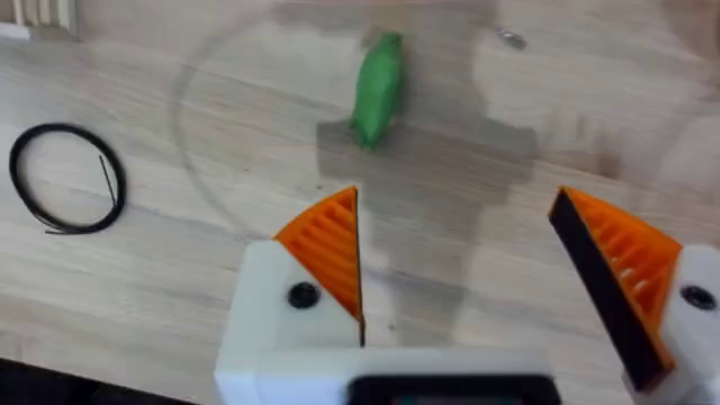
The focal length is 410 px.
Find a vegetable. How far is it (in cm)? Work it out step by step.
Position in the image: (377, 83)
Edges: (369, 148), (388, 31)
Span in the image = sqrt((388 - 369)^2 + (148 - 31)^2) = 119 px
Actual span: about 9.7 cm
Depth = focal length * actual span / span in the image = 410 * 9.7 / 119 = 33.4 cm
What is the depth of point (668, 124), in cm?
35.2
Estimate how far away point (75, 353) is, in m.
0.42
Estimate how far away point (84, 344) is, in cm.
41.8
